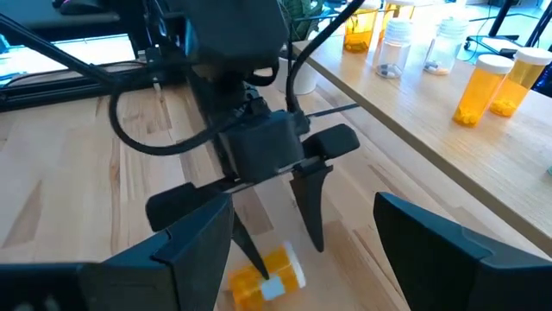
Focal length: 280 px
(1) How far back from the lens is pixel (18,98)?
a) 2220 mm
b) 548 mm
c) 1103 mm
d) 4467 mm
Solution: b
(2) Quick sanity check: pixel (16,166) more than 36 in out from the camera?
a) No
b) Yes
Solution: a
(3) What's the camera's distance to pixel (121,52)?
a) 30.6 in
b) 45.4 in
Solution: a
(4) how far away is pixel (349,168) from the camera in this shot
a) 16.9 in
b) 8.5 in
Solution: a
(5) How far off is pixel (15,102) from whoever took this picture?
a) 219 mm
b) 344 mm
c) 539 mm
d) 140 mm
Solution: c
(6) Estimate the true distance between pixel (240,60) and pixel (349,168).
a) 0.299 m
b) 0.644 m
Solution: a
